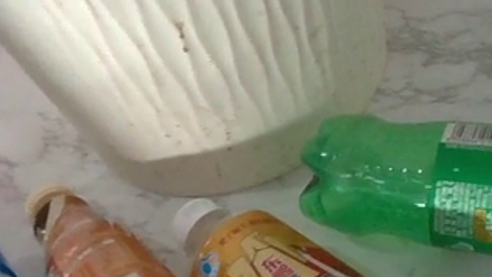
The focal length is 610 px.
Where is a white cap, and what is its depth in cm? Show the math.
Pixel: (195, 210)
Opposite edges: (174, 235), (210, 201)
Span in the image = sqrt((210 - 174)**2 + (235 - 201)**2) = 50 px
True span ~ 2.6 cm
Distance from the camera = focal length * true span / span in the image = 610 * 2.6 / 50 = 31.7 cm
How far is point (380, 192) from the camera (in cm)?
28.0
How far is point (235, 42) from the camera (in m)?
0.29
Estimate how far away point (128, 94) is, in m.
0.31
